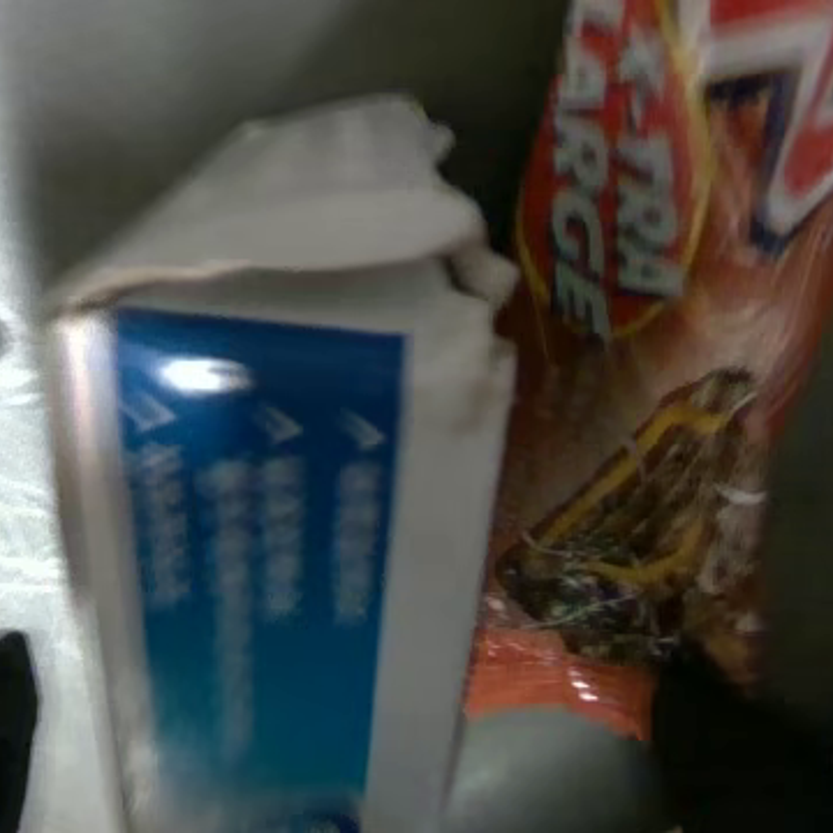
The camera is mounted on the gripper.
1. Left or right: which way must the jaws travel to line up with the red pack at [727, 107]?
Confirmed: right.
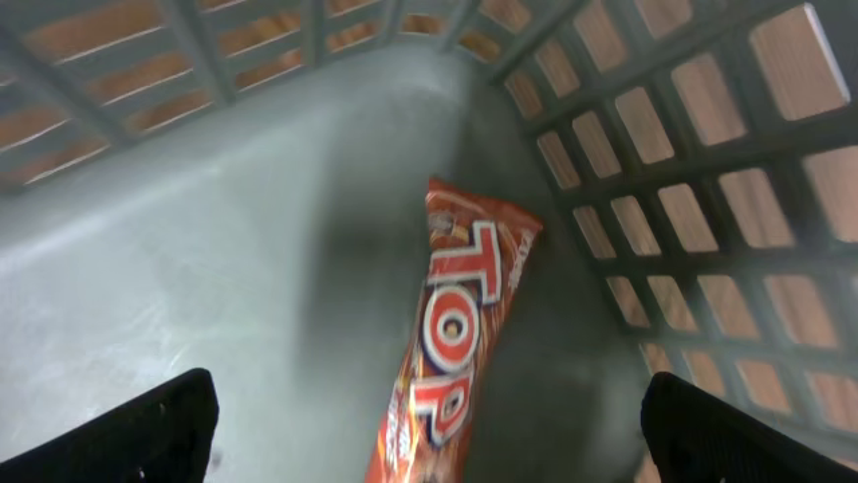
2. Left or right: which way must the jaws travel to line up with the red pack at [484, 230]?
Confirmed: right.
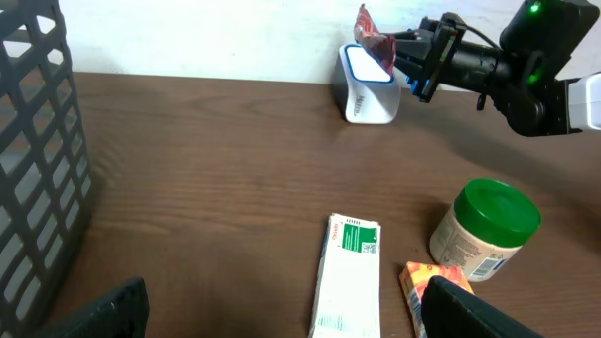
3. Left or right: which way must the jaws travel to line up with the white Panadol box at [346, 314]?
Confirmed: right.
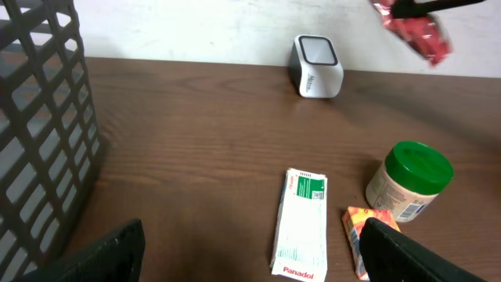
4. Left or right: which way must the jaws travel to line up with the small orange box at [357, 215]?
Confirmed: right.
